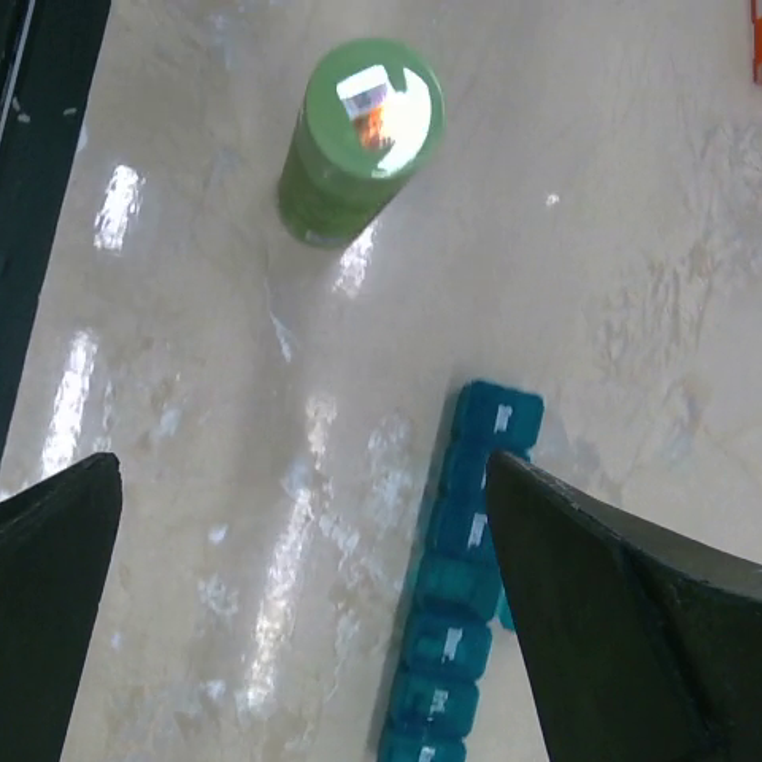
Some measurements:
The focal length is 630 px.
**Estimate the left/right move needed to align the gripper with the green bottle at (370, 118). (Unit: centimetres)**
right by 2.2cm

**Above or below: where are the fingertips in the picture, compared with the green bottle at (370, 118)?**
below

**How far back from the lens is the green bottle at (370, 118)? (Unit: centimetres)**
about 21.0cm

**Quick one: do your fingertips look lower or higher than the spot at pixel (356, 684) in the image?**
higher

